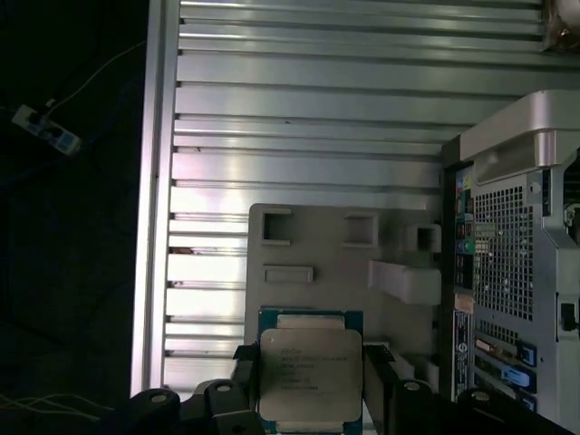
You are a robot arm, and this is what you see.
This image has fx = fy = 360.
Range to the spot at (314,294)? Approx. 41.3 centimetres.
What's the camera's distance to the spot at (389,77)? Approx. 43.6 centimetres.
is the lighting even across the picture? no, there's a bright glare on the metal surface while the left side is almost black.
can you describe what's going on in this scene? a gripper at the bottom is holding a computer processor above a ribbed metal surface. a grey moulded tray sits behind it, and an open computer case is on the right. the area off to the left is very dark, with a few cables visible.
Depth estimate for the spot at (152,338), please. Approx. 41.2 centimetres.
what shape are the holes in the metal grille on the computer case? small and roundish, set in a grid
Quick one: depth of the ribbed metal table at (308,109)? Approx. 43.2 centimetres.
